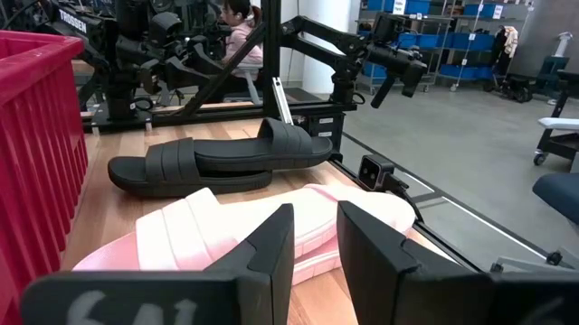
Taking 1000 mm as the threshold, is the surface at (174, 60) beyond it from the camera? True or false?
false
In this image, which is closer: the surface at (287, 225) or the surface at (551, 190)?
the surface at (287, 225)
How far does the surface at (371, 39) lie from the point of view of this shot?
851 mm
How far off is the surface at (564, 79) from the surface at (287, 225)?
3956 mm
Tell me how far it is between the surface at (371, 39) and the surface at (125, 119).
693 mm
